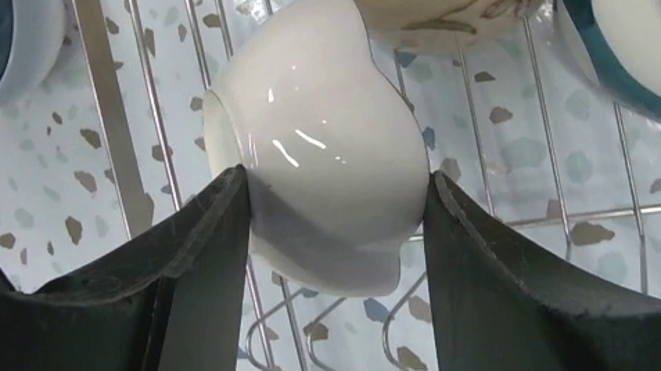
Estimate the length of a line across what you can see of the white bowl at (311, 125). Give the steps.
Physical size: about 8.7 cm
Edge pixels: (255, 32), (390, 293)
Apparent size = sqrt((390 - 255)^2 + (293 - 32)^2) = 294 px
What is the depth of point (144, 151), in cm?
35.0
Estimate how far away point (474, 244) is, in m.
0.09
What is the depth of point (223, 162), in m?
0.16
